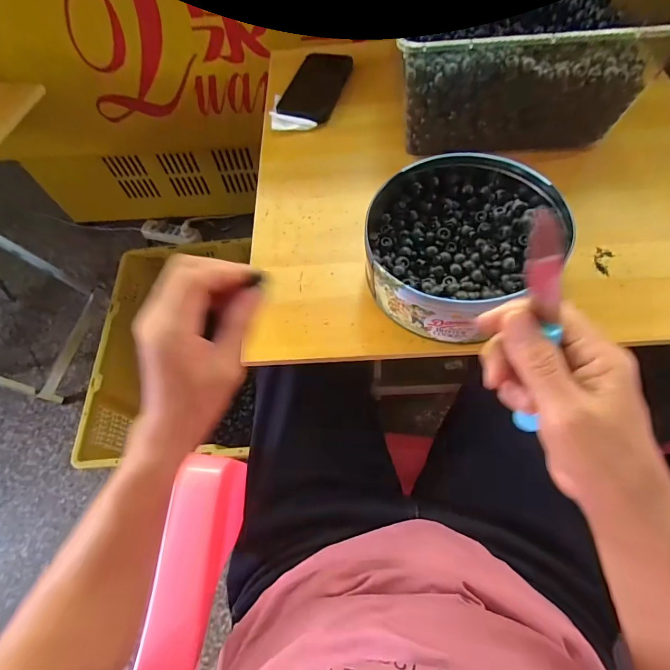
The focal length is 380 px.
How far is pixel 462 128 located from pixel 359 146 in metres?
0.136

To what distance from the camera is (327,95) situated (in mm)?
582

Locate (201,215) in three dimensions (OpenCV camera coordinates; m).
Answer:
(-0.402, -0.359, 1.143)

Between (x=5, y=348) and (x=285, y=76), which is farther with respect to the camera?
(x=5, y=348)

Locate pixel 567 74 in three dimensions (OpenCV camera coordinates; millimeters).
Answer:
(250, -280, 410)

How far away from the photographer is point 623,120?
19.32 inches

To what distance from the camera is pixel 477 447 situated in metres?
0.497

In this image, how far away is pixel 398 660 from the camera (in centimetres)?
22.7

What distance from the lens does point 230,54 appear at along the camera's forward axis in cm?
72.5

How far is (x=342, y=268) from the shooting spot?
0.438m

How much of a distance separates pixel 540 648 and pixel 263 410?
0.332 meters

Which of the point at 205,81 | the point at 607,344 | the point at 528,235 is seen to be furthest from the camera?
the point at 205,81

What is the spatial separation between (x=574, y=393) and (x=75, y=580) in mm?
335

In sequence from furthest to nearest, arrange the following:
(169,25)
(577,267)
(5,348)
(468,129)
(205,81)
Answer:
(5,348), (205,81), (169,25), (468,129), (577,267)

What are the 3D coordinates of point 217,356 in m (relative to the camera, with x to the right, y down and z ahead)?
(-0.080, 0.015, 0.260)

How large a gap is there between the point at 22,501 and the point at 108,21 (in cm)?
98.3

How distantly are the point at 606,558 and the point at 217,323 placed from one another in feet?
0.967

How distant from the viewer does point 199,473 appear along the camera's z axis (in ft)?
1.221

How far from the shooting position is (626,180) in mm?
460

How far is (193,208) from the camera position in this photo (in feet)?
3.778

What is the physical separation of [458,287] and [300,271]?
180mm

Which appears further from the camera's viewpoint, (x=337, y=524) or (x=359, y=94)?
(x=359, y=94)

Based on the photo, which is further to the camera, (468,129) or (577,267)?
(468,129)
